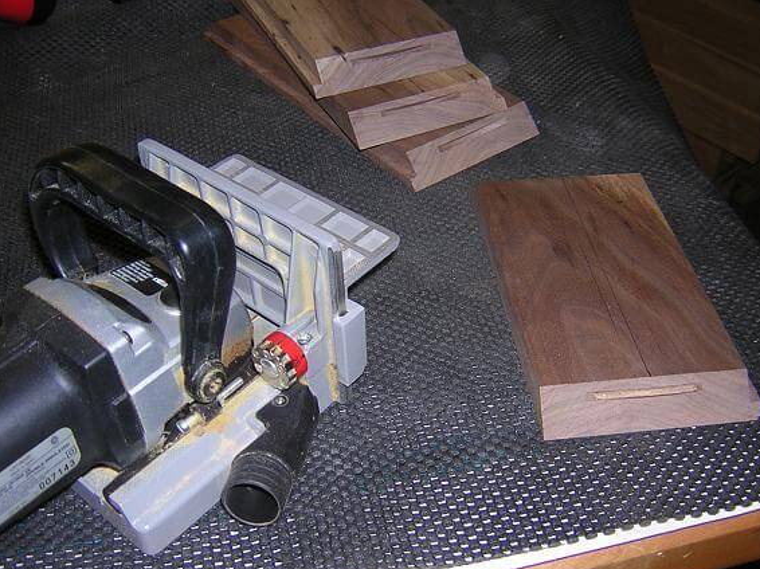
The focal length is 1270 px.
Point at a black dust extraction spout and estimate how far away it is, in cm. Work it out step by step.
Location: (271, 458)
Edges: (242, 521), (306, 387)
Span in the image = √((306 − 242)² + (521 − 387)²) = 148 px
True span ≈ 8.3 cm
Distance = focal length × true span / span in the image = 1270 × 8.3 / 148 = 71.2 cm
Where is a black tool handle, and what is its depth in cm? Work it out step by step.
Location: (147, 230)
Edges: (55, 154), (224, 324)
Span in the image = √((224 − 55)² + (324 − 154)²) = 240 px
True span ≈ 12.3 cm
Distance = focal length × true span / span in the image = 1270 × 12.3 / 240 = 65.1 cm
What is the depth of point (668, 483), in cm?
74.0
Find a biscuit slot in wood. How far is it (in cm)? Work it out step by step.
Location: (645, 392)
Edges: (592, 396), (698, 388)
Span in the image = √((698 − 592)² + (396 − 388)²) = 106 px
True span ≈ 6.4 cm
Distance = focal length × true span / span in the image = 1270 × 6.4 / 106 = 76.7 cm
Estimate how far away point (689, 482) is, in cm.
73.9
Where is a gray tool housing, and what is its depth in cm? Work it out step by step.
Location: (275, 297)
Edges: (147, 550), (312, 192)
Span in the image = √((312 − 147)² + (550 − 192)²) = 394 px
True span ≈ 22.6 cm
Distance = focal length × true span / span in the image = 1270 × 22.6 / 394 = 72.8 cm
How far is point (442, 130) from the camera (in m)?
0.972
